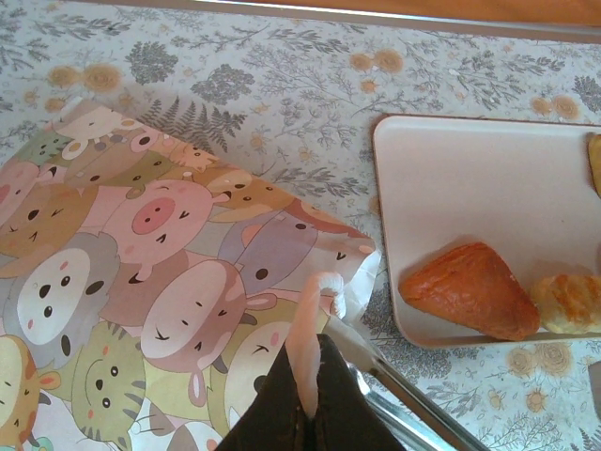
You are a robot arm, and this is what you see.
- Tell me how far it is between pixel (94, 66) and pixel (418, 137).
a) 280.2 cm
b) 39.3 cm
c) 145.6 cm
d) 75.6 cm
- b
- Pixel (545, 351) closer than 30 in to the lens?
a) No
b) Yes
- b
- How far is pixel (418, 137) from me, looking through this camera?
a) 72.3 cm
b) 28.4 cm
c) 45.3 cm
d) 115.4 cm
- c
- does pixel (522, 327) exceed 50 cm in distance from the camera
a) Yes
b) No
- b
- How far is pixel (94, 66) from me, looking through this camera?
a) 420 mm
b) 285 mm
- a
